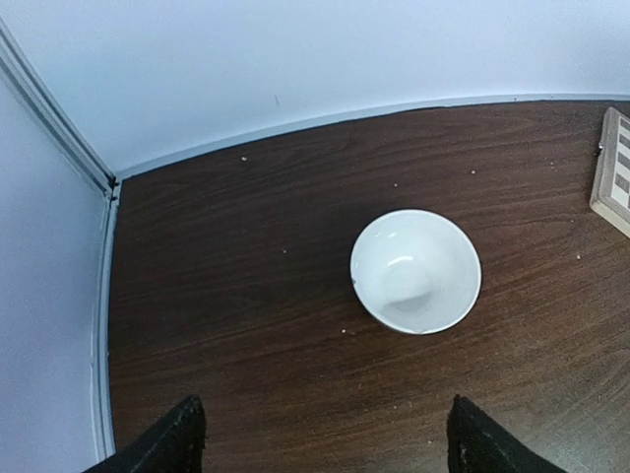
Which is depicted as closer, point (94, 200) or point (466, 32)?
point (466, 32)

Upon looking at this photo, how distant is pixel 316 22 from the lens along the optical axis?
0.344 meters

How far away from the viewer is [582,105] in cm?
46.9

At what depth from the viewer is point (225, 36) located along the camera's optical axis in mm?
336

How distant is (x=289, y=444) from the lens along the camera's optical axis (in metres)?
0.272

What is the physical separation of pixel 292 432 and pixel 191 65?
434 millimetres

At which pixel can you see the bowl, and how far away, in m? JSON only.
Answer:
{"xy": [415, 272], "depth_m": 0.326}

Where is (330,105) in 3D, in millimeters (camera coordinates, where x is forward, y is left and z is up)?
(467, -10, 209)

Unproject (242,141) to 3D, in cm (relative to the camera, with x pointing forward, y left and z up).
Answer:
(45.8, 11.8, 15.2)

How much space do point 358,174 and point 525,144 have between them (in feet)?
0.882

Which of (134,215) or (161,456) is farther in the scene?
(134,215)

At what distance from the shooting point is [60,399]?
24.7 centimetres

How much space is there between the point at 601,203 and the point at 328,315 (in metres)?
0.401

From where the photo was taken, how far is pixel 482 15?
0.356m

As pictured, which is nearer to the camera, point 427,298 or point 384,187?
point 427,298

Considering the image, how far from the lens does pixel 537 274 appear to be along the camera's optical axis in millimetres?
330

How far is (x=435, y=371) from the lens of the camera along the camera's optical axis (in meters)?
0.295

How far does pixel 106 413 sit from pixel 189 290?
0.180 meters
